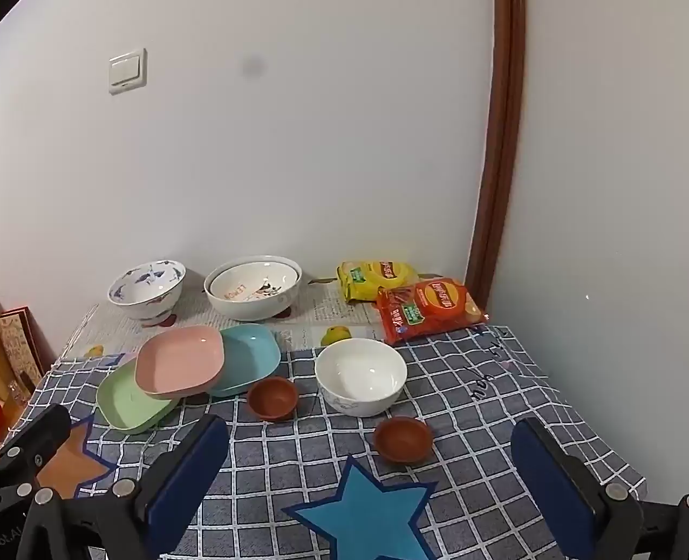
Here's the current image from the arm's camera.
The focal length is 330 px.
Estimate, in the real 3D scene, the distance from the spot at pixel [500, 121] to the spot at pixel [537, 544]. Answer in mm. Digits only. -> 780
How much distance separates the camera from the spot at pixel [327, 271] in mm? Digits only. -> 783
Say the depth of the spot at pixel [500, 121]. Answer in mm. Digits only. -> 634
